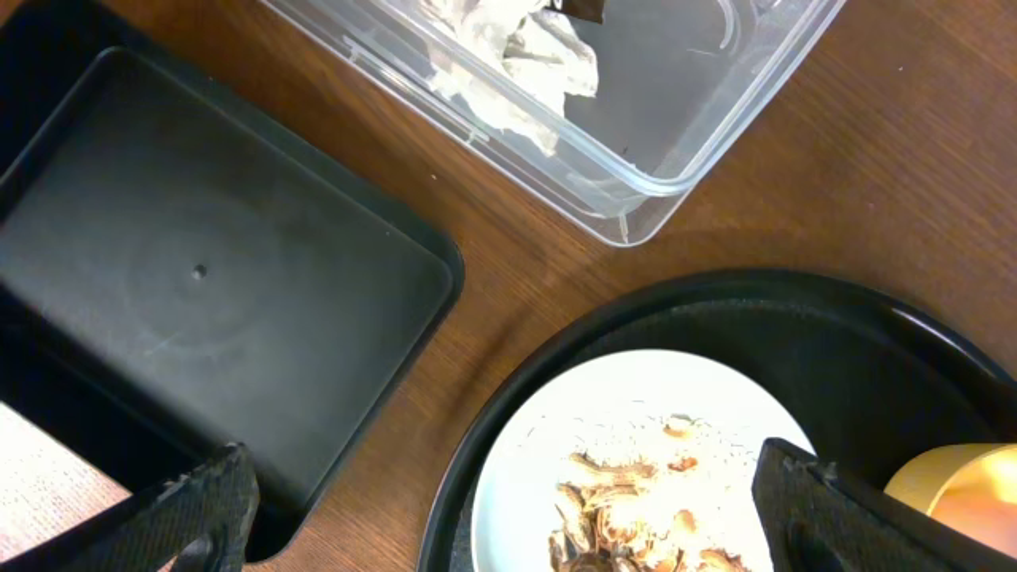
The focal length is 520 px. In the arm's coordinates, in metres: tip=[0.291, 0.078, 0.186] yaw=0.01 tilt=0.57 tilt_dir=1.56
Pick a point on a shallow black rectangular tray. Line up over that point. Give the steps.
Shallow black rectangular tray: at (231, 291)
Where the gripper would land: (504, 388)
Offset right in the image ≈ -0.155 m
Offset up in the image ≈ 0.052 m
Image right, in the arm's axes = (cos(yaw), sin(yaw)) = (cos(0.01), sin(0.01)) = (1.000, 0.010)
Image up, in the arm's axes = (-sin(yaw), cos(yaw)) = (-0.010, 1.000)
Move = offset right * image right + offset up * image up = -0.155 * (1.000, 0.010) + 0.052 * (-0.010, 1.000) = (-0.156, 0.050) m
Goal = tip + move = (0.291, 0.078) + (-0.156, 0.050) = (0.135, 0.128) m
Length of the move = sqrt((-0.156)^2 + 0.050^2) = 0.164 m
Lined up to begin with (within 0.02 m)? 0.164 >= 0.02, so no
